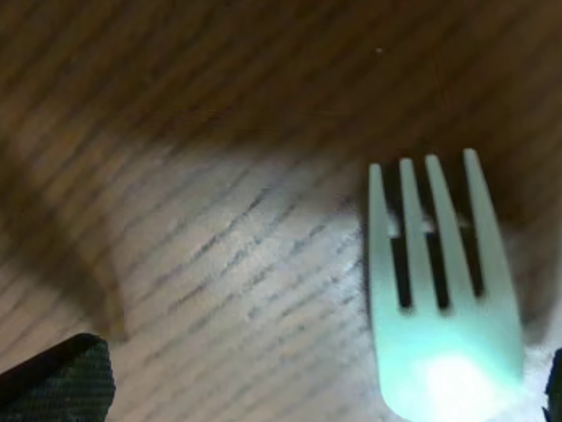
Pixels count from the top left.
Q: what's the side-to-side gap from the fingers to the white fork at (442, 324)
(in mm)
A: 20 millimetres right.
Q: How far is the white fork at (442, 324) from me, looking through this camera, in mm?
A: 87 millimetres.
